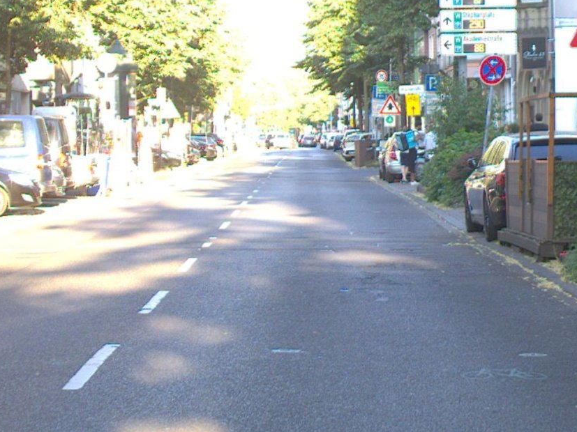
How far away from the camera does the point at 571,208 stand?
26639mm

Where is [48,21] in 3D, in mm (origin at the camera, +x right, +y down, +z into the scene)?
(-6095, -4917, 60700)

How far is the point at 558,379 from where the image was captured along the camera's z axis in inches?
576

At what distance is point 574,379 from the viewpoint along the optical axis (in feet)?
48.1

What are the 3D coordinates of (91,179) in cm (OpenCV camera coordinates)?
(-455, -83, 5527)

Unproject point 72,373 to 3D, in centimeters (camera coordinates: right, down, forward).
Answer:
(-133, 96, 1477)

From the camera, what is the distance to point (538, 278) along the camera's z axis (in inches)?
997

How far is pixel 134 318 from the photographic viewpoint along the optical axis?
19.5 m

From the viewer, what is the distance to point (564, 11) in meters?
70.1

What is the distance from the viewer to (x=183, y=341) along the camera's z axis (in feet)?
56.2

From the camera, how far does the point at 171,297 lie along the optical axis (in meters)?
22.2

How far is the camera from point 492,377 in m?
14.9

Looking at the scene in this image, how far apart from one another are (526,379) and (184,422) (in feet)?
9.85

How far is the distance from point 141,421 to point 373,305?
8668 millimetres

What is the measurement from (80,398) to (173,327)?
16.4ft
